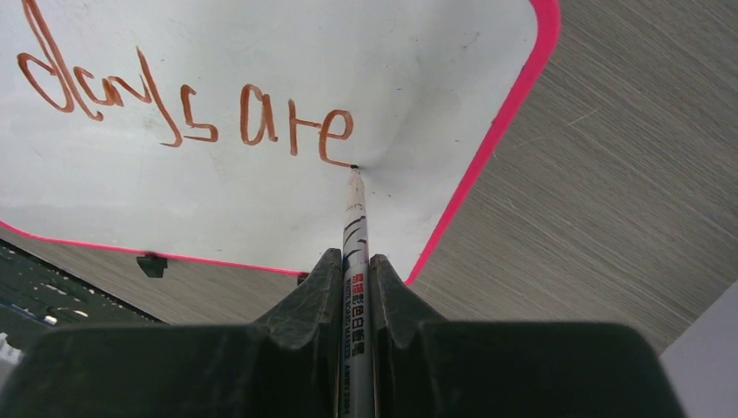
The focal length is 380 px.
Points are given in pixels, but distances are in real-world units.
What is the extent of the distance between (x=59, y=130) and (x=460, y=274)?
1.068 ft

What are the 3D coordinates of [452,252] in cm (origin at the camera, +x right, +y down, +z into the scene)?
(8.6, 3.8, 36.6)

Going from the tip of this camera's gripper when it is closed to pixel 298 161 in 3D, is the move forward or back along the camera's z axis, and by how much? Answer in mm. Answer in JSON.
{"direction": "forward", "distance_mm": 31}

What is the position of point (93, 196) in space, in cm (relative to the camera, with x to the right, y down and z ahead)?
(-17.8, -1.1, 24.5)

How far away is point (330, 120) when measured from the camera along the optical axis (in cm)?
15.0

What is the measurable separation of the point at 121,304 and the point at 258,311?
0.461 feet

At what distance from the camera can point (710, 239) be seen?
36.0cm

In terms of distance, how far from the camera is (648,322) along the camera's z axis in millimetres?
386

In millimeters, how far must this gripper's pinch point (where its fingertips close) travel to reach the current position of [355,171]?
47

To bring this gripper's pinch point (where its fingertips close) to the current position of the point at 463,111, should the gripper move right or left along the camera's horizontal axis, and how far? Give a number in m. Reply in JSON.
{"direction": "right", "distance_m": 0.038}

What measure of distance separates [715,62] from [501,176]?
0.197m

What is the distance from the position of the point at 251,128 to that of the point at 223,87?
0.024 metres

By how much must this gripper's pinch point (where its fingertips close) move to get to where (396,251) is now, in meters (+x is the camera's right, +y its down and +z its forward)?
(0.025, 0.008, 0.113)

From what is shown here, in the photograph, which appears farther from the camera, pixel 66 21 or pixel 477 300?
pixel 477 300

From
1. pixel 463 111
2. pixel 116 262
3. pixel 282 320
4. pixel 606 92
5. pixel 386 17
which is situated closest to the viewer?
pixel 282 320

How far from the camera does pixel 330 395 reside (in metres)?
0.085

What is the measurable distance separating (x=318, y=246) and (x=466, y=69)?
185mm

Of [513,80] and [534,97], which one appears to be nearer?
[513,80]

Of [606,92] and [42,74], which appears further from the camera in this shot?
[606,92]

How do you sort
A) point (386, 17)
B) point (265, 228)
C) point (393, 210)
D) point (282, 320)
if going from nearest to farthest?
point (282, 320), point (386, 17), point (393, 210), point (265, 228)

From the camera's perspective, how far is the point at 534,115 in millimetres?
327

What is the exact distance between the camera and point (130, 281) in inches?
14.72

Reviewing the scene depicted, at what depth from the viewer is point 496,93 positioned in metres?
0.124

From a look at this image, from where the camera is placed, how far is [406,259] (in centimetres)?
27.5

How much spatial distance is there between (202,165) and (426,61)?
13.1 cm

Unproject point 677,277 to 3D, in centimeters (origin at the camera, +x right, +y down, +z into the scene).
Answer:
(31.2, 6.3, 37.0)

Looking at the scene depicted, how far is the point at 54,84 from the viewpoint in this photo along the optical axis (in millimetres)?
152
